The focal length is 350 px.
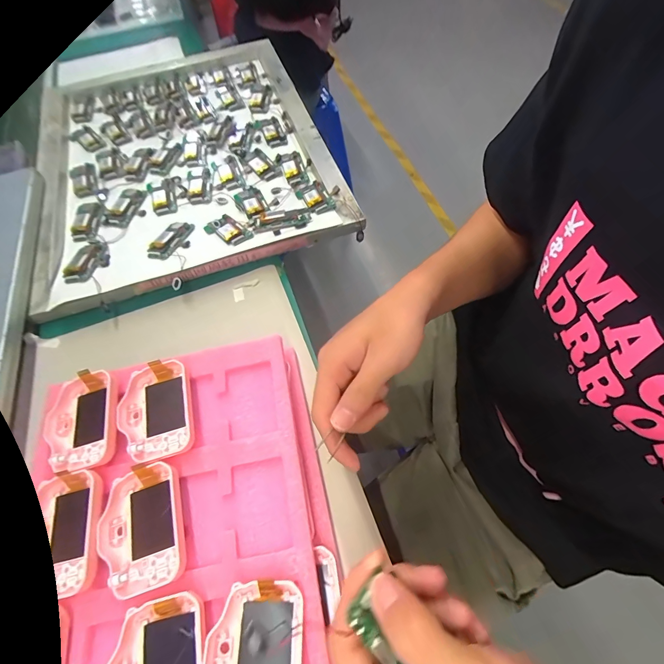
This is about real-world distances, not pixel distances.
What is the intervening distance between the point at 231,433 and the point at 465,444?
0.280 metres

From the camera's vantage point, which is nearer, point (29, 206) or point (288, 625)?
point (288, 625)

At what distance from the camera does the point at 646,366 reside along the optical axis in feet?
0.632

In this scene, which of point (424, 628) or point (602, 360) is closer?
point (424, 628)

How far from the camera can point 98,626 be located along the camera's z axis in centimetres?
24.9

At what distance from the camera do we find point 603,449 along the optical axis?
0.260 m

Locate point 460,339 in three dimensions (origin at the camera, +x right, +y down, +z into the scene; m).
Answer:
(0.164, 0.010, 0.451)

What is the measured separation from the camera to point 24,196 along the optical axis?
1.524 ft

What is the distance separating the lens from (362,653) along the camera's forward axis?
17.3 centimetres

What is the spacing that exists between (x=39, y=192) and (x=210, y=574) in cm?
53.5

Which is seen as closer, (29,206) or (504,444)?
(504,444)

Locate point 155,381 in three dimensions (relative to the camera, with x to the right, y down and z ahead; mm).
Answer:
(-165, 46, 331)

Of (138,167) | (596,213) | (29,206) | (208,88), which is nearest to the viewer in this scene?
(596,213)

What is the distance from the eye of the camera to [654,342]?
18.8 centimetres

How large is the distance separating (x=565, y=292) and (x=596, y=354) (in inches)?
1.76

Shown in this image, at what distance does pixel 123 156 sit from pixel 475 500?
69.7 centimetres

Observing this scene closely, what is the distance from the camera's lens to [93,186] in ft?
1.741

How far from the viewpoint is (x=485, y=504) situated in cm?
41.0

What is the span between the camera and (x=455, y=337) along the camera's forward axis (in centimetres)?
45.6

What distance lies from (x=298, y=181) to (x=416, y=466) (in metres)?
0.442

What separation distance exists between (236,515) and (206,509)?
25 millimetres

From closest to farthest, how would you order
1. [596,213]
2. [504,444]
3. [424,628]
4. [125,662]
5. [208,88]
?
1. [424,628]
2. [596,213]
3. [125,662]
4. [504,444]
5. [208,88]

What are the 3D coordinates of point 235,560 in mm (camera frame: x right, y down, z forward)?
(-71, 169, 261)
